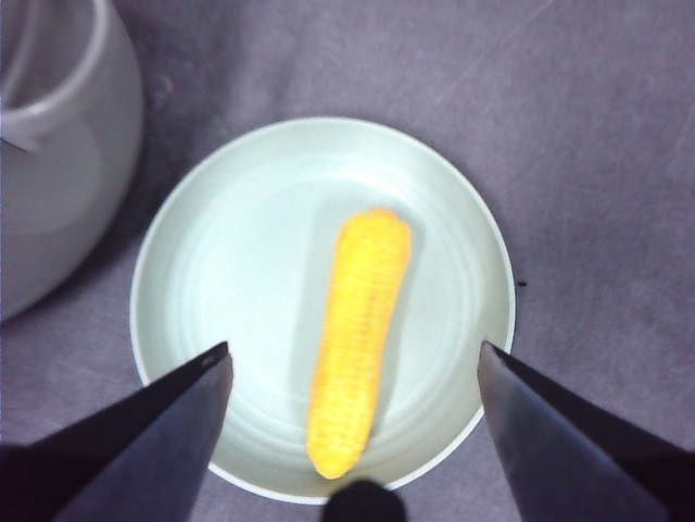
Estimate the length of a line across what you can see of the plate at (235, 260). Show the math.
Physical size ≈ 20.0 cm
Edge pixels: (208, 157), (443, 458)
Size in the image = √((443 - 208)² + (458 - 157)²) = 382 px
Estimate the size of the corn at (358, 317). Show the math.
Physical size ≈ 13.4 cm
Edge pixels: (323, 476), (382, 209)
Size in the image = √((382 - 323)² + (476 - 209)²) = 273 px
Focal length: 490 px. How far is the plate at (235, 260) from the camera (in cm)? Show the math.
Distance from the camera = focal length × physical size / size in the image = 490 × 20.0 / 382 = 25.7 cm
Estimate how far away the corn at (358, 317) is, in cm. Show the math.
Distance from the camera = focal length × physical size / size in the image = 490 × 13.4 / 273 = 24.1 cm
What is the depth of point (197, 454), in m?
0.107
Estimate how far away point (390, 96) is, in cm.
30.9
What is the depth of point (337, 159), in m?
0.285
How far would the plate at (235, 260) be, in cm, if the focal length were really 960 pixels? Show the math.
Distance from the camera = focal length × physical size / size in the image = 960 × 20.0 / 382 = 50.3 cm
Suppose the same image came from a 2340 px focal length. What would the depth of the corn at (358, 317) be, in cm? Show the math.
Distance from the camera = focal length × physical size / size in the image = 2340 × 13.4 / 273 = 114.9 cm
